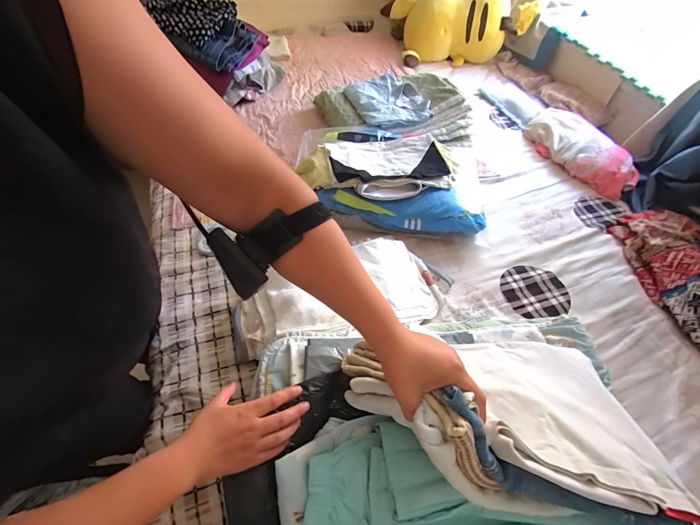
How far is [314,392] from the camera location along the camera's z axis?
0.457 meters

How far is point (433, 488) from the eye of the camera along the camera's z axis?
0.351 meters

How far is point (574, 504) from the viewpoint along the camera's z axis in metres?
0.306

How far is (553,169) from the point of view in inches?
44.88

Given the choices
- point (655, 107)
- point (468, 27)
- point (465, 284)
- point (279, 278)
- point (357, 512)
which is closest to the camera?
point (357, 512)

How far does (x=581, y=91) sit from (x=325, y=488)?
5.806ft

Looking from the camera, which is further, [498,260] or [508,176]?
[508,176]

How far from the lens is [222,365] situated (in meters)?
0.661

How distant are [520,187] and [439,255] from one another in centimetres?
47.6

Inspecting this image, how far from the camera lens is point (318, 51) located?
1487 millimetres

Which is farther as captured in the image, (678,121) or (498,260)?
(678,121)

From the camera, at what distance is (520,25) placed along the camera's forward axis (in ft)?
4.699

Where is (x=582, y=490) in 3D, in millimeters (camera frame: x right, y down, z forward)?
(231, 226, 295)

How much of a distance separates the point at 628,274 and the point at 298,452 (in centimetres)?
105.3

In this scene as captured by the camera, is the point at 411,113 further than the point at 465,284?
Yes

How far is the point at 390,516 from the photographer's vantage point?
0.349m

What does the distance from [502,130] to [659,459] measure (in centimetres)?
127.3

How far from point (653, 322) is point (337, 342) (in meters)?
0.893

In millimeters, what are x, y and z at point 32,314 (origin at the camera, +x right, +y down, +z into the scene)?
(-209, 34, 196)

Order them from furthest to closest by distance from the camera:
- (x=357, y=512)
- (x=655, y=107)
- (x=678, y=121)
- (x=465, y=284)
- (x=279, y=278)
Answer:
(x=655, y=107) → (x=678, y=121) → (x=465, y=284) → (x=279, y=278) → (x=357, y=512)

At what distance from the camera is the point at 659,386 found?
0.707 meters

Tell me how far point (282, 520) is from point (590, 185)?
135.2 centimetres

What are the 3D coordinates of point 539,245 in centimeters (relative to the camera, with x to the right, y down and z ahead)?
(59.9, -5.4, 93.9)
